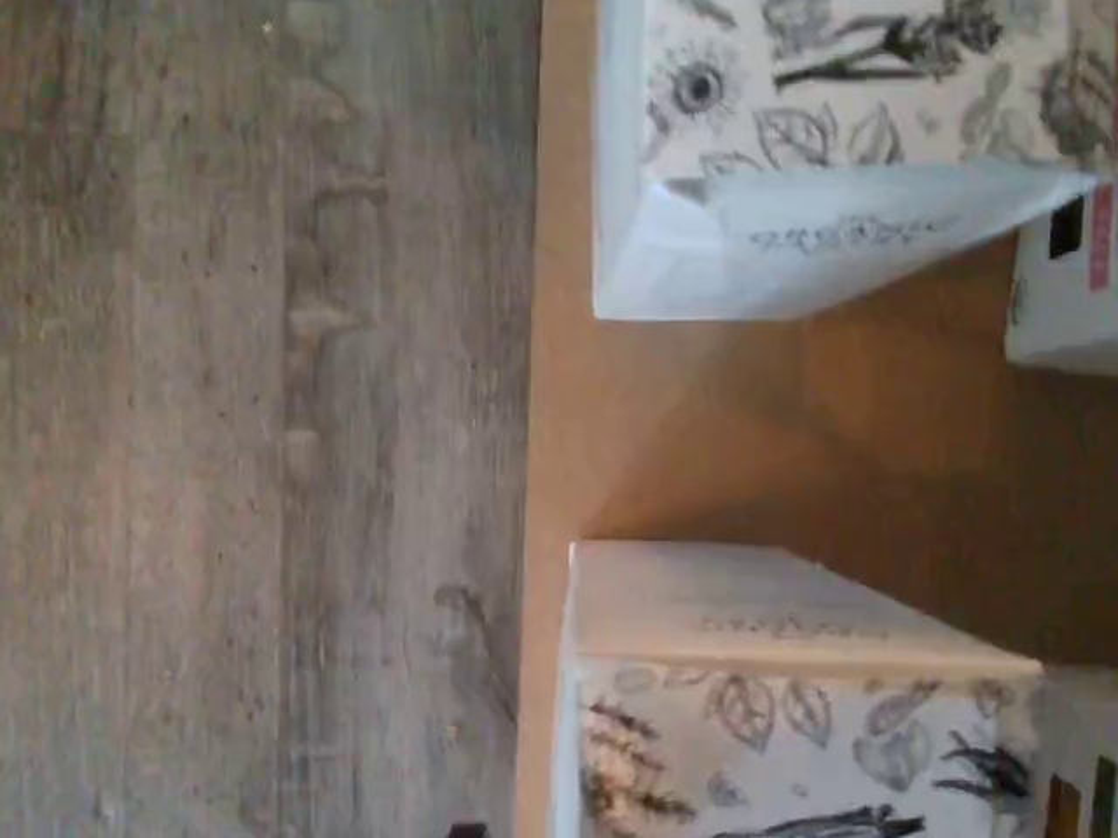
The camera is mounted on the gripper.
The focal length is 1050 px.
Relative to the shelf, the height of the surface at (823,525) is 0 millimeters.
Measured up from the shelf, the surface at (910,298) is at 0 millimeters.
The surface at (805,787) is 189 millimeters above the shelf.
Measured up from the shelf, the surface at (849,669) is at 186 millimeters.
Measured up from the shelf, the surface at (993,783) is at 189 millimeters.
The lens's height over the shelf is 325 millimeters.
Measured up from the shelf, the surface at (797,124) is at 186 millimeters.
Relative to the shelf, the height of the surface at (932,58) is 187 millimeters.
